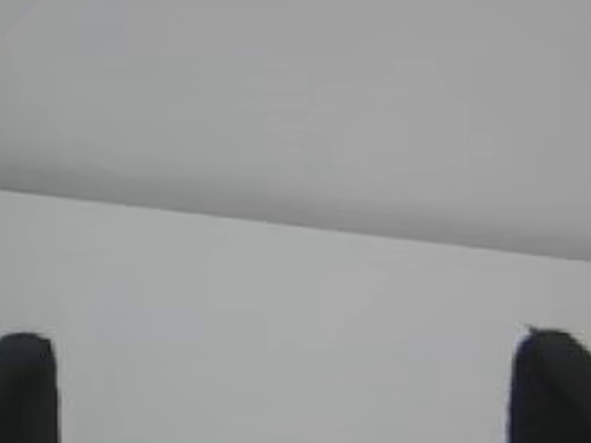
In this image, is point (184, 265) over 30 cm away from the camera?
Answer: yes
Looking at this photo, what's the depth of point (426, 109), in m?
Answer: about 0.649 m
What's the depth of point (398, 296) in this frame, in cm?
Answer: about 63.5 cm
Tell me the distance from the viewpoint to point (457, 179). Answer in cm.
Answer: about 68.6 cm
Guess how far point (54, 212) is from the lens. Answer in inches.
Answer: about 25.2 in
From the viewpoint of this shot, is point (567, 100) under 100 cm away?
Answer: yes
